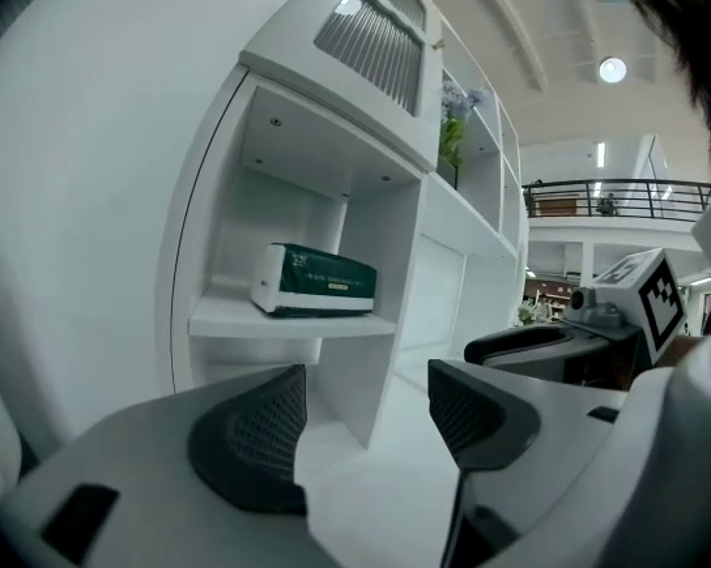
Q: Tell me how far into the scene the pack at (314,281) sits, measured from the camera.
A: 22.8 centimetres
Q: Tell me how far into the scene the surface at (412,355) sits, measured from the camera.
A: 72.2 centimetres
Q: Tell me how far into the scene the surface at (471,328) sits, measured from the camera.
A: 83.0 centimetres
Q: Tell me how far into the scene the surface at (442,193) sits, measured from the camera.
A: 33.9 centimetres
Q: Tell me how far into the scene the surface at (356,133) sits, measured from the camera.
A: 20.7 centimetres
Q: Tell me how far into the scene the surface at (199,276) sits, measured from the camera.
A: 17.5 centimetres
